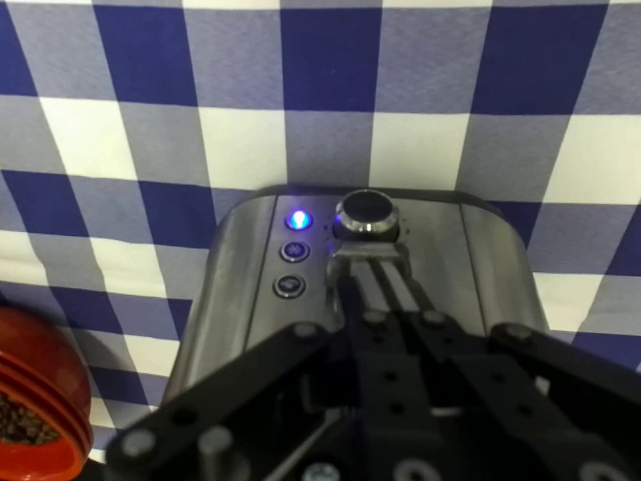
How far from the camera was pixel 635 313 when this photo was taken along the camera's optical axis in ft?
0.883

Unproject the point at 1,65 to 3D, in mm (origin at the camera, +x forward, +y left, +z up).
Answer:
(221, 151, 83)

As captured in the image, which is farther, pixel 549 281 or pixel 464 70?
pixel 549 281

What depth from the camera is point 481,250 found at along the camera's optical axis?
7.80 inches

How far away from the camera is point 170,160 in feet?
0.803

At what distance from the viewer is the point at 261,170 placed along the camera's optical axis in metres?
0.242

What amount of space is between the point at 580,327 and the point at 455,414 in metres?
0.211

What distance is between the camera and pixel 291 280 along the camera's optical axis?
187mm

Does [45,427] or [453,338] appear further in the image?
[45,427]

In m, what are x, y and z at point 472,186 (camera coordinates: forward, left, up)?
(0.234, -0.070, 0.025)

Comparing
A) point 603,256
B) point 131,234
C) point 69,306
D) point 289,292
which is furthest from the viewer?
point 69,306

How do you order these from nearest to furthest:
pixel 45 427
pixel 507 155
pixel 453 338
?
1. pixel 453 338
2. pixel 507 155
3. pixel 45 427

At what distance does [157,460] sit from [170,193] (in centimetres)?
19.7

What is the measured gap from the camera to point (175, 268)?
0.292 metres

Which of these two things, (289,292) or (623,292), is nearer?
(289,292)

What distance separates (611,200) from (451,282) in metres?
0.101

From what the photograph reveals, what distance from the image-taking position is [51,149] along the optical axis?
0.815 ft

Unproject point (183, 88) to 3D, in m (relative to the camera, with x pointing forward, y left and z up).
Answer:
(0.219, 0.063, 0.069)

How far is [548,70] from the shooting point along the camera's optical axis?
199 mm

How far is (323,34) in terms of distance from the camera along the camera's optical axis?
198 mm

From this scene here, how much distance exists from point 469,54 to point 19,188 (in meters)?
0.243

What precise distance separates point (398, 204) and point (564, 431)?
0.134m

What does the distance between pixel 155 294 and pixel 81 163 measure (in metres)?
0.097
